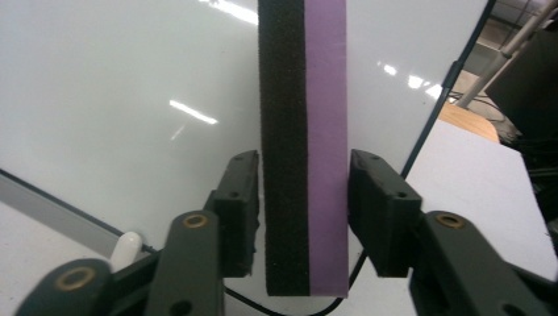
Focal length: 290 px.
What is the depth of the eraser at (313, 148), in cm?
8.8
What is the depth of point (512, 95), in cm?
133.3
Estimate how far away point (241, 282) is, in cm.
14.9
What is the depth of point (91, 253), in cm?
17.2
